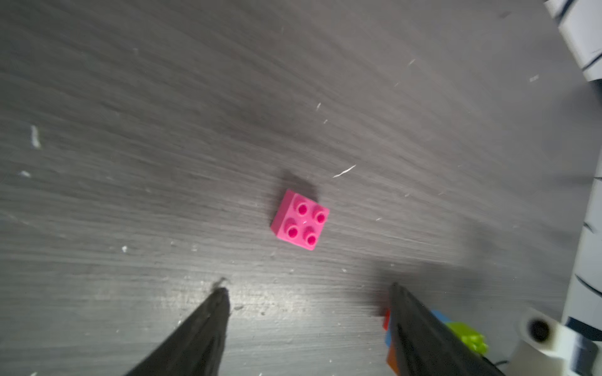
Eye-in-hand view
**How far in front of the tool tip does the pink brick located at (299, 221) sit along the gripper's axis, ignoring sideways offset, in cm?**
Close to 5.9 centimetres.

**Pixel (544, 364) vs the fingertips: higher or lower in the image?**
In the image, pixel (544, 364) appears lower than the fingertips.

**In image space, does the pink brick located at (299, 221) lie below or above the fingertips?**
In the picture, the pink brick located at (299, 221) is above the fingertips.

